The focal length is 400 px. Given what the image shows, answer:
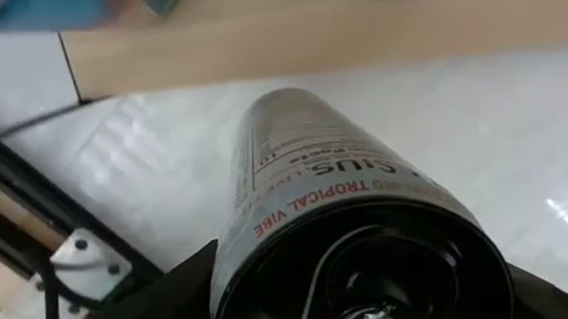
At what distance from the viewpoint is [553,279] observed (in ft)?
0.997

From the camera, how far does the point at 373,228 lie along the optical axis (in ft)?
0.226

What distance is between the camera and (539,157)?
0.273 meters

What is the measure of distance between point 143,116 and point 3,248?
0.490ft

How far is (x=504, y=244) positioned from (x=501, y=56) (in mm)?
139

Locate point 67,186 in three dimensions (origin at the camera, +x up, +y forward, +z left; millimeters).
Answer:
(-21, 295, 161)

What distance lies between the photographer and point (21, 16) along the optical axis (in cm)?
11.6

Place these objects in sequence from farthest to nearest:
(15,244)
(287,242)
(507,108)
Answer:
(15,244) → (507,108) → (287,242)

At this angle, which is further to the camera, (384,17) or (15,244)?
(15,244)

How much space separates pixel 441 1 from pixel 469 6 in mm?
14

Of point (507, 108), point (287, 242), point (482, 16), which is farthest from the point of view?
point (507, 108)

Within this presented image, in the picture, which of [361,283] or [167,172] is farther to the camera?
[167,172]

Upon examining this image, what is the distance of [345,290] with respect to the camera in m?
0.072

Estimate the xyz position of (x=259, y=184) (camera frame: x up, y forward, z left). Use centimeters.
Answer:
(-0.6, 8.7, 0.5)

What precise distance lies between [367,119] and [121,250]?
0.679 ft

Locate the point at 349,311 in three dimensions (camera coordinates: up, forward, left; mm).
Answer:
(-28, 70, -12)

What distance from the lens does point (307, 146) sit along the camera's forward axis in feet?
0.314

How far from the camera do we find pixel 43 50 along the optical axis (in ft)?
0.858

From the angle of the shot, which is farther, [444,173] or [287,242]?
[444,173]

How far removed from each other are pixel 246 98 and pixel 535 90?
0.632 ft

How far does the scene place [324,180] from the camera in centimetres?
7.4

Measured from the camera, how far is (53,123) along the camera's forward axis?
0.280 m

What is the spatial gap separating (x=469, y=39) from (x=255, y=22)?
108 millimetres
